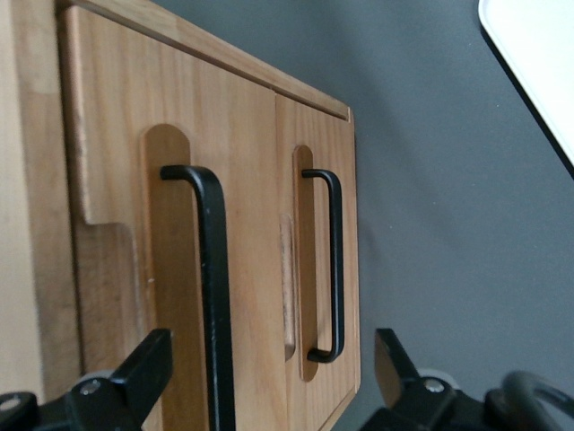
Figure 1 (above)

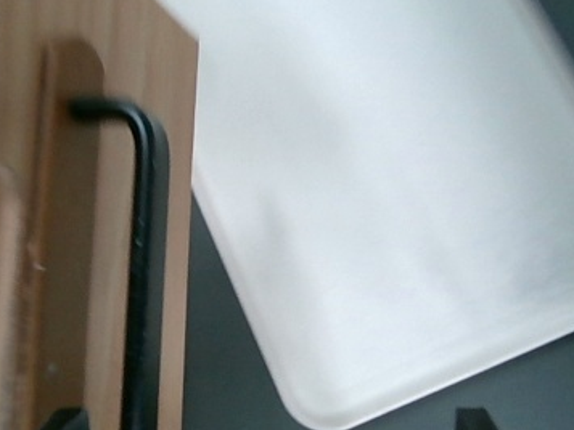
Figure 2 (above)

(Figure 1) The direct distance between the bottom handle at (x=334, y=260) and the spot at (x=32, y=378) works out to 8.7 inches.
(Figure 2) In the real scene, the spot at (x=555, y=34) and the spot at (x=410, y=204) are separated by 5.9 inches, point to point.
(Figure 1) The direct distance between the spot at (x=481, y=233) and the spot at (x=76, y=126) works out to 13.7 inches.
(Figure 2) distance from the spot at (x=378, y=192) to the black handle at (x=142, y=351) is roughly 11.6 inches
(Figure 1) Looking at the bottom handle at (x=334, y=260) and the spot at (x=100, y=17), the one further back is the bottom handle at (x=334, y=260).
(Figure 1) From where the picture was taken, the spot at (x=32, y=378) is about 5.2 inches away.
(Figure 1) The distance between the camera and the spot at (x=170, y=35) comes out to 7.2 inches.
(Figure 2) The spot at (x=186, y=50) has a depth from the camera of 10.2 inches.
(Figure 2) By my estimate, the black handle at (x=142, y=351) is 6.5 inches from the camera.
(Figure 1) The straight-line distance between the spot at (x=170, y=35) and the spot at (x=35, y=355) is 6.4 inches.
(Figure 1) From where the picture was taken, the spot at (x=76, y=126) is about 5.6 inches away.
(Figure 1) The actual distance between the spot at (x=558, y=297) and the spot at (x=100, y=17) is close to 15.8 inches.
